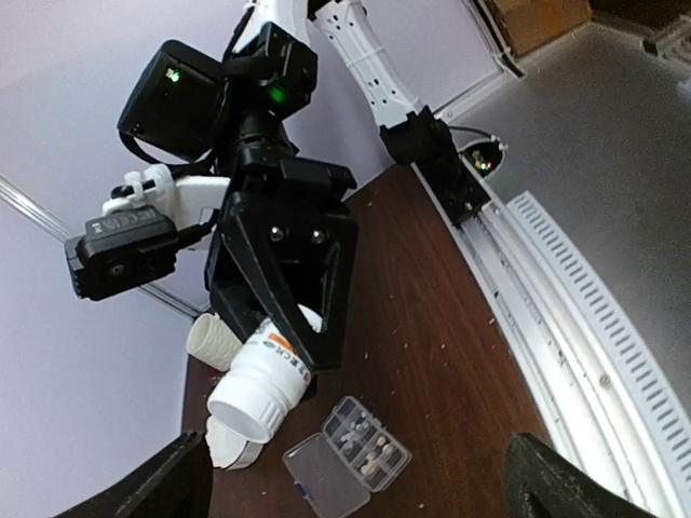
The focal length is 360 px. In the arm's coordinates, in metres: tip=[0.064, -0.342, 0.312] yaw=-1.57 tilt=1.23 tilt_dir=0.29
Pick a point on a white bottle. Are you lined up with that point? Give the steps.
White bottle: pixel (267, 380)
Where the gripper would land if lowered straight down: (554, 484)
Gap right in the picture ≈ -0.042 m
Gap up in the picture ≈ 0.033 m
Picture right, in the arm's axes = (cos(yaw), sin(yaw)) = (cos(-1.57), sin(-1.57)) = (0.001, -1.000)
Picture up, in the arm's axes = (-sin(yaw), cos(yaw)) = (1.000, 0.001)
Move = gap right × picture right + gap up × picture up = -0.042 × (0.001, -1.000) + 0.033 × (1.000, 0.001) = (0.033, 0.042) m
Target = tip + move = (0.064, -0.342) + (0.033, 0.042) = (0.097, -0.300) m
Length of the move = √(0.033² + 0.042²) = 0.053 m
Lined up (within 0.02 m)? 0.053 ≥ 0.02, so no
